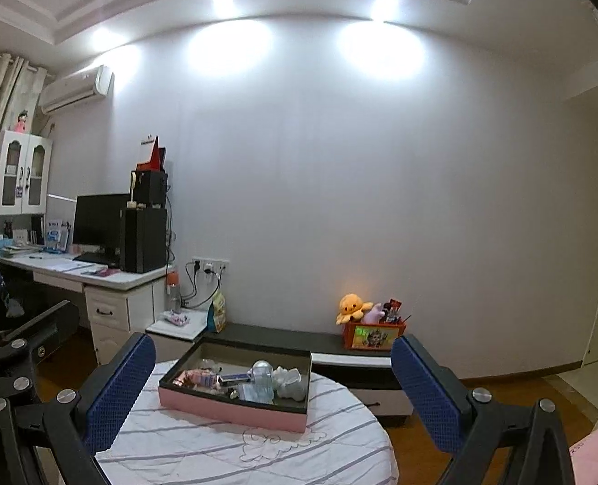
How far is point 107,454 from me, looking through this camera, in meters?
The camera is 0.252 meters from point 107,454.
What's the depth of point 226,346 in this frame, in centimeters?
About 62.8 centimeters from the camera.
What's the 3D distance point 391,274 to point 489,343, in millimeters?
The distance is about 951 millimeters.
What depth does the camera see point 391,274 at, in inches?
That's 61.7 inches.
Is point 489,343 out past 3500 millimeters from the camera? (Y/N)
N
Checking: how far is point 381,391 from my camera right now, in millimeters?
1227 millimeters.
